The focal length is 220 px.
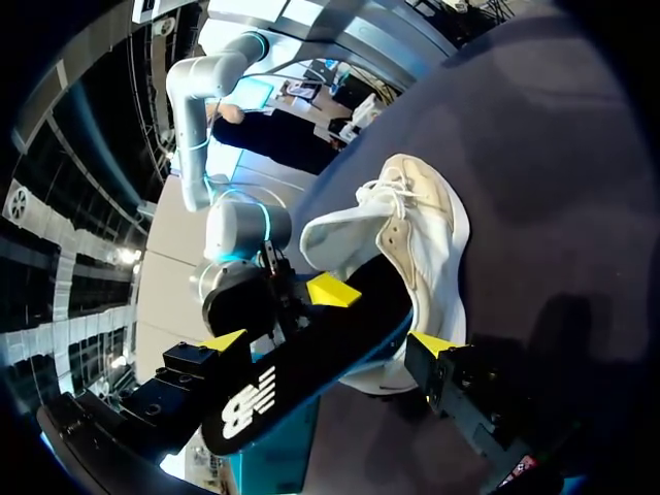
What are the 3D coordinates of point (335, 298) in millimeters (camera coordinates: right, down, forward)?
(6, 34, 161)

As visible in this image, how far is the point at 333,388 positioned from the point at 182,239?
2.131m

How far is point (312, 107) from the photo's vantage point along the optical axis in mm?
2588

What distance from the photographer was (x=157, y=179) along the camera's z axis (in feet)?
16.558

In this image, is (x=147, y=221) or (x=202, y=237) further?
(x=147, y=221)

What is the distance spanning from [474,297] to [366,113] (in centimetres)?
235.9

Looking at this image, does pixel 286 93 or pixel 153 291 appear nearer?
pixel 153 291

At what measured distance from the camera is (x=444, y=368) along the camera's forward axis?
0.068m

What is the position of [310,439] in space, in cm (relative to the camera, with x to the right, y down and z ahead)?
(-3.4, 37.0, 31.2)

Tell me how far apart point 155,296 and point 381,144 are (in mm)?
2383

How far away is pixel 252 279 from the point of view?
22.0cm

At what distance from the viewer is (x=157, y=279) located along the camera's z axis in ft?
5.603

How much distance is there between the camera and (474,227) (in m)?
0.194

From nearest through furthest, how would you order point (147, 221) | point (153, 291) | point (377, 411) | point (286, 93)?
point (377, 411), point (153, 291), point (286, 93), point (147, 221)

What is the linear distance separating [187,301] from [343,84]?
295.6 centimetres

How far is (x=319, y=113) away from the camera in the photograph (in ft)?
8.694

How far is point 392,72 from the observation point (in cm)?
56.8

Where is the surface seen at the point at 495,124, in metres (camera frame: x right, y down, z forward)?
(0.210, -0.161, 0.176)

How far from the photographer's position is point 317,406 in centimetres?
33.9

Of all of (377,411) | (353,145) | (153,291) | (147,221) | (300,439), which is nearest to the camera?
(377,411)

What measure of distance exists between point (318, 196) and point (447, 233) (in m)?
0.558

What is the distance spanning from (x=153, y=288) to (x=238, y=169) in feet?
4.914

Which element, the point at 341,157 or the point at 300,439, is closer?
the point at 300,439
